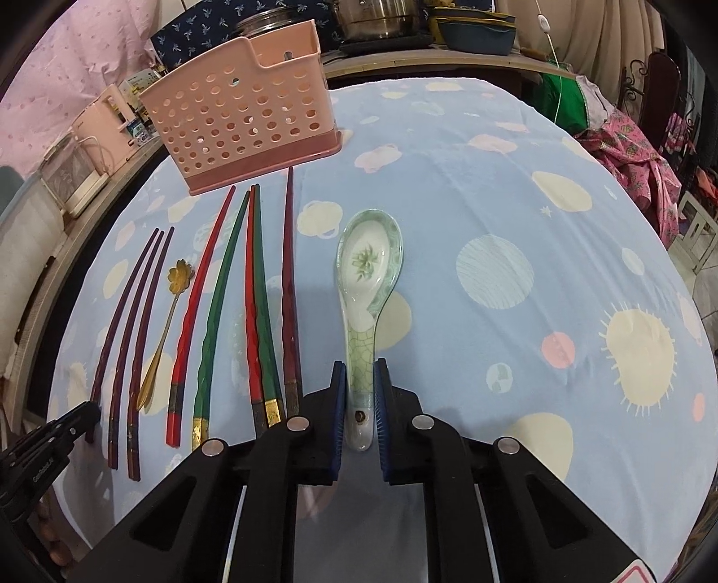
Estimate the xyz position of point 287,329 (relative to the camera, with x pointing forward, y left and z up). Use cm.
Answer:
(14.6, 3.9, -1.5)

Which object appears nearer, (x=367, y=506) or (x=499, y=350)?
(x=367, y=506)

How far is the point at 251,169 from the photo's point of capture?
0.246 meters

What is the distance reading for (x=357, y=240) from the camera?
161 mm

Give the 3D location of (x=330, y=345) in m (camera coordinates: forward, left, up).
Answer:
(0.137, 0.015, -0.022)

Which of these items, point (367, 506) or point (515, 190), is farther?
point (515, 190)

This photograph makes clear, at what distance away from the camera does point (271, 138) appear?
22.2cm

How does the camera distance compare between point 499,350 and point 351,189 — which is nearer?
point 499,350

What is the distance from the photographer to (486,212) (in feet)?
0.536

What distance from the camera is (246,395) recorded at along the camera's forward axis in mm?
130

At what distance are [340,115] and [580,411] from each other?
15.23 inches

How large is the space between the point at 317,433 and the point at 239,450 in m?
0.024

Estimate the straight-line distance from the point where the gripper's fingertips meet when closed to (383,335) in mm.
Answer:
23

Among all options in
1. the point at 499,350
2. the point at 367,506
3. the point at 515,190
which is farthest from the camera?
the point at 515,190

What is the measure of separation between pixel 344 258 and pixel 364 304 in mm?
31

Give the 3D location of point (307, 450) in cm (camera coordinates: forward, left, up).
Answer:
(6.7, 1.5, -4.1)

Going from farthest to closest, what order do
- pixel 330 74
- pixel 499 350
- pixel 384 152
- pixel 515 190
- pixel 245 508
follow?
pixel 330 74
pixel 384 152
pixel 515 190
pixel 499 350
pixel 245 508

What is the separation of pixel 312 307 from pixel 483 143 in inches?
8.53

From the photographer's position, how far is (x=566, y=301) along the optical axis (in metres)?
0.122

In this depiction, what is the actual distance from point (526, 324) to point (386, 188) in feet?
0.439

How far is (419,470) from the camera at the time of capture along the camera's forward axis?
0.060 metres

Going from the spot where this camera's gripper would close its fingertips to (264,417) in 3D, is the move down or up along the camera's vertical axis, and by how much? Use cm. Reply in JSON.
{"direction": "down", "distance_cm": 1.9}

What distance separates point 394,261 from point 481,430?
99mm

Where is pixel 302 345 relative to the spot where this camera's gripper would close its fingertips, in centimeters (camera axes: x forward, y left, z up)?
(1.1, 3.1, 1.4)

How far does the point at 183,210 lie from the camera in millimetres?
252

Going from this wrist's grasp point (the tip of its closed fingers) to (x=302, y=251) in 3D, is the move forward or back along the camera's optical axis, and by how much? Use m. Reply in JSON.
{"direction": "forward", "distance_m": 0.046}

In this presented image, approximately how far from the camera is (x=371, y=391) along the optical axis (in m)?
0.120
